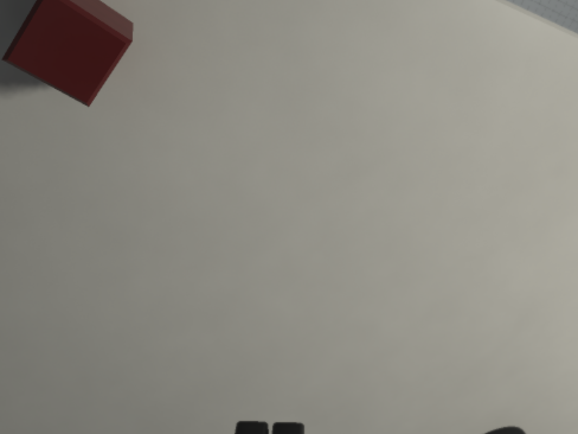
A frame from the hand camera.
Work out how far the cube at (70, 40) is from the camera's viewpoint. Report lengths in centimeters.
Approximately 15.9 centimeters.
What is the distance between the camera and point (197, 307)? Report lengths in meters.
Approximately 0.275 meters.
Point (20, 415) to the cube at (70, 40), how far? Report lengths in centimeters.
Approximately 22.3 centimeters.
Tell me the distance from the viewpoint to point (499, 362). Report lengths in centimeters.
Approximately 39.1 centimeters.
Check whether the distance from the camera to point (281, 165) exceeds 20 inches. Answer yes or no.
No.
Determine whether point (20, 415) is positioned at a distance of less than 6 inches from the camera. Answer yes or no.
No.
